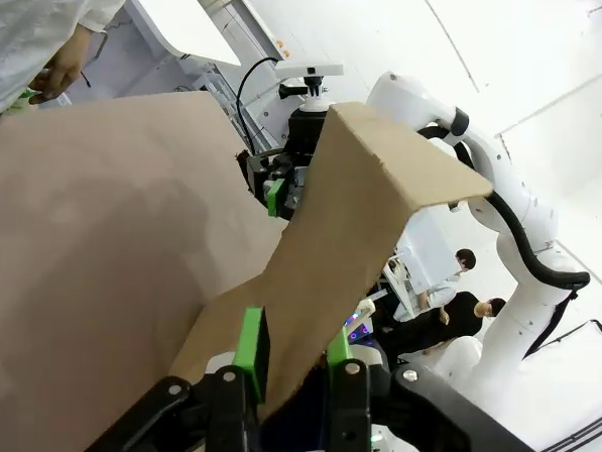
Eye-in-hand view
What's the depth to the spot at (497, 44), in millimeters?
3222 mm.
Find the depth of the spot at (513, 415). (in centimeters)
209.7 cm.
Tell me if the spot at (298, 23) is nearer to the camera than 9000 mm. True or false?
True.
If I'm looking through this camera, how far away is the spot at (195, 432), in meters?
0.099 m.
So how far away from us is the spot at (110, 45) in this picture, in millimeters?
2086 mm.
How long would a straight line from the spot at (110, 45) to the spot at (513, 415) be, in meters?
3.880 m.
